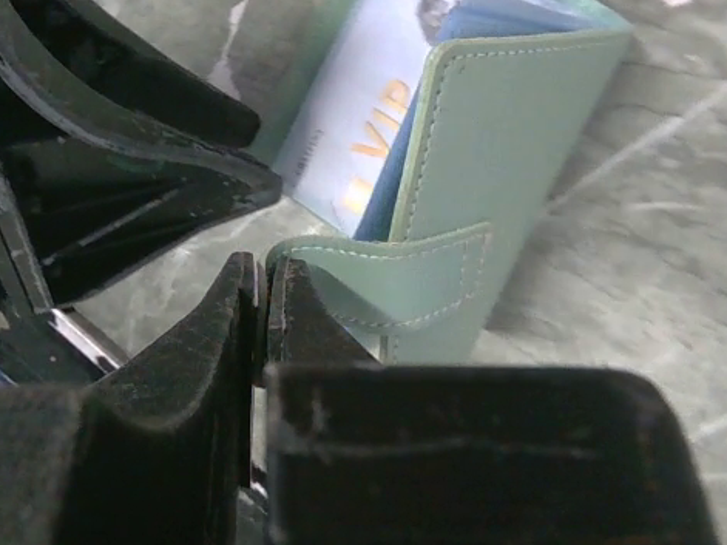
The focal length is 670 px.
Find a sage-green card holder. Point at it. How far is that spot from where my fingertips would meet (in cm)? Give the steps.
Where the fingertips would meet: pixel (273, 272), depth ≈ 14.9 cm
Sage-green card holder: pixel (415, 141), depth ≈ 13.8 cm
Forward = object depth − fingertip depth = 13.8 − 14.9 = -1.1 cm
Right of the fingertips ≈ 3.0 cm
Down from the fingertips ≈ -2.8 cm
Total distance = √(forward² + right² + down²) = √((-1.1)² + 3.0² + (-2.8)²) = 4.2 cm
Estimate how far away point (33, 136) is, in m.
0.153
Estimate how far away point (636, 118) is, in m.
0.182
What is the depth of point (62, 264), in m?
0.188
